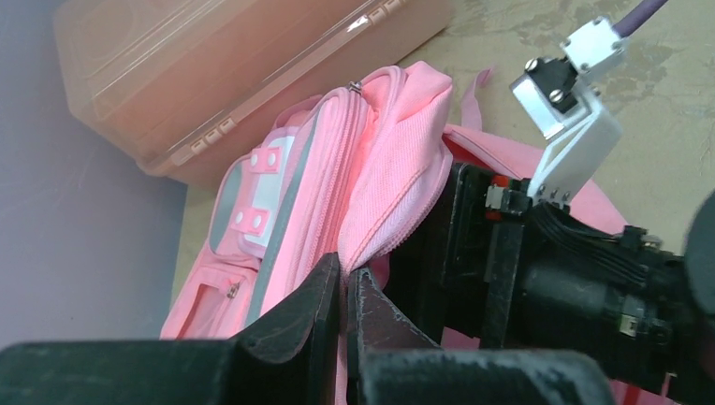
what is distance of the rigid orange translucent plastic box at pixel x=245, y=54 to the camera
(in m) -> 0.402
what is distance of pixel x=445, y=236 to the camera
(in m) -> 0.166
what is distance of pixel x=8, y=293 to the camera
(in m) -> 0.380
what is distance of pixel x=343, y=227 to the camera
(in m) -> 0.146
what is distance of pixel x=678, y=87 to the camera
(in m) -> 0.399
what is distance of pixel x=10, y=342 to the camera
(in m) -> 0.376
